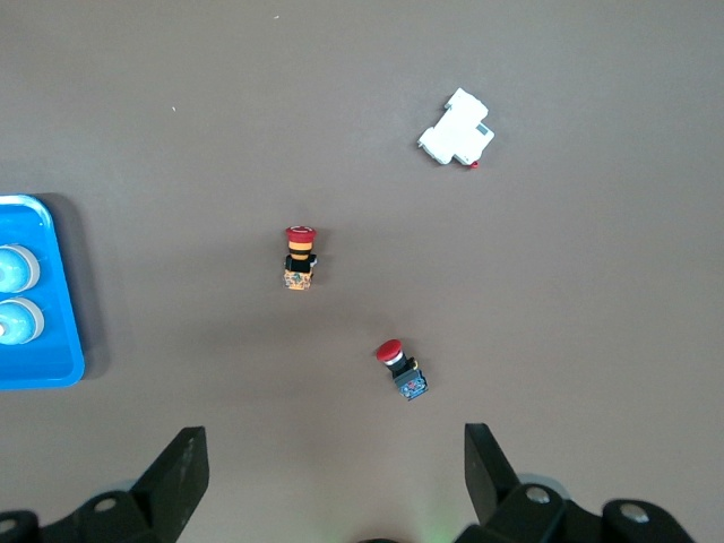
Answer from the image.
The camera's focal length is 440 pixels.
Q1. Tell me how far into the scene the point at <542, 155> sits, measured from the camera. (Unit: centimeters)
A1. 53.7cm.

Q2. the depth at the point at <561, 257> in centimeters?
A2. 56.5cm.

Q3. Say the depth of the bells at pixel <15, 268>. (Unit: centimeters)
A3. 55.7cm.

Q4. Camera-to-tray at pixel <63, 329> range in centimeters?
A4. 60.8cm.

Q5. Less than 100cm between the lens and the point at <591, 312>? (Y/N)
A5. Y.

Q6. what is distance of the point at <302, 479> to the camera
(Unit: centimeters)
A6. 65.3cm.

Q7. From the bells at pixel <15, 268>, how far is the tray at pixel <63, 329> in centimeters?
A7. 10.3cm.

